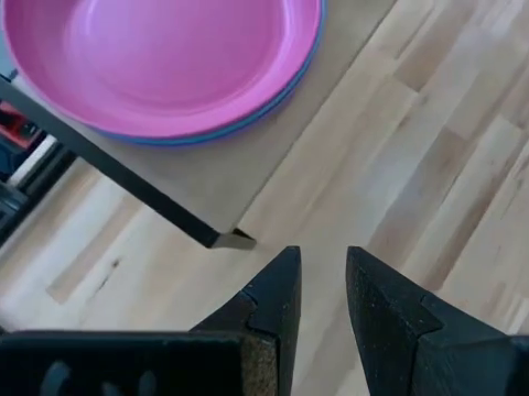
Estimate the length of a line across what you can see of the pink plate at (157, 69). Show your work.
Real size ≈ 16.6 cm
Edges: (19, 69), (300, 69)
Size in pixels = 300 - 19 = 281 px
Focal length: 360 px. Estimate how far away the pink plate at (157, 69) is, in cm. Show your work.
Depth = focal length · real size / size in pixels = 360 · 16.6 / 281 = 21.3 cm
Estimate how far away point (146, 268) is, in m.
0.375
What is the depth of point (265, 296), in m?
0.072
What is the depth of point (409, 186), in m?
0.395
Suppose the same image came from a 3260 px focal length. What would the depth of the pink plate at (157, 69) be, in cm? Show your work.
Depth = focal length · real size / size in pixels = 3260 · 16.6 / 281 = 192.6 cm
